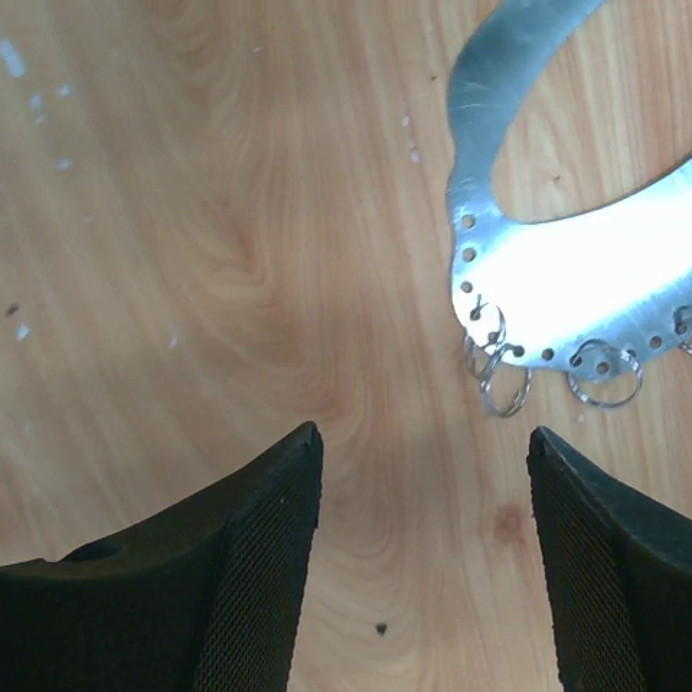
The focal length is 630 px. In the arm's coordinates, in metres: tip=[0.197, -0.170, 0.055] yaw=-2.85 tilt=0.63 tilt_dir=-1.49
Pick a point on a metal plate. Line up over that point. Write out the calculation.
Metal plate: at (606, 274)
Going straight down, the gripper lands at: (401, 373)
Gap right in the picture ≈ 0.065 m
Gap up in the picture ≈ 0.031 m
Picture right, in the arm's axes = (cos(yaw), sin(yaw)) = (cos(-2.85), sin(-2.85)) = (-0.958, -0.287)
Picture up, in the arm's axes = (-sin(yaw), cos(yaw)) = (0.287, -0.958)
Move = gap right × picture right + gap up × picture up = 0.065 × (-0.958, -0.287) + 0.031 × (0.287, -0.958) = (-0.053, -0.048) m
New position = tip + move = (0.197, -0.170) + (-0.053, -0.048) = (0.144, -0.218) m
Length of the move = √((-0.053)² + (-0.048)²) = 0.072 m
Lined up to begin with (within 0.02 m)? 0.072 ≥ 0.02, so no
